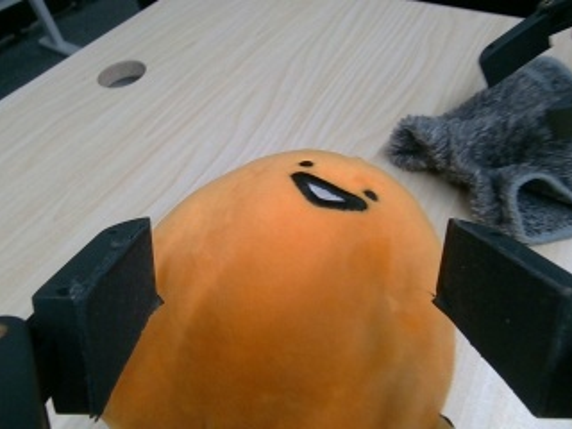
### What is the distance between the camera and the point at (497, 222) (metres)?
0.23 m

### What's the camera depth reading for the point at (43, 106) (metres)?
0.36 m

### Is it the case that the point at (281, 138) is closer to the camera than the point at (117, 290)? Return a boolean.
False

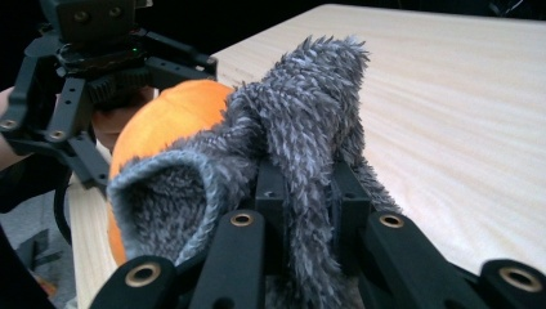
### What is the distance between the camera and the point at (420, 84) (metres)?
0.32 m

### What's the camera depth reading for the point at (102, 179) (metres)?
0.13 m

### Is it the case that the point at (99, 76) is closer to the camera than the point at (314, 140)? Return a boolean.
False

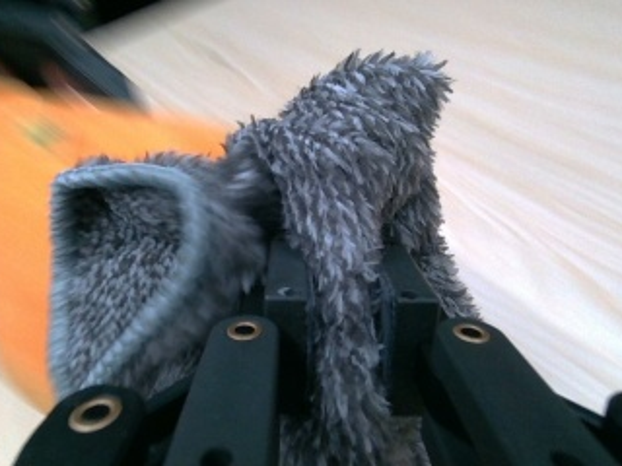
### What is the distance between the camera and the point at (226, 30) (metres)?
0.43 m

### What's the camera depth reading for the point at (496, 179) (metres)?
0.23 m

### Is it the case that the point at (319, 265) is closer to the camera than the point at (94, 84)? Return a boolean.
True

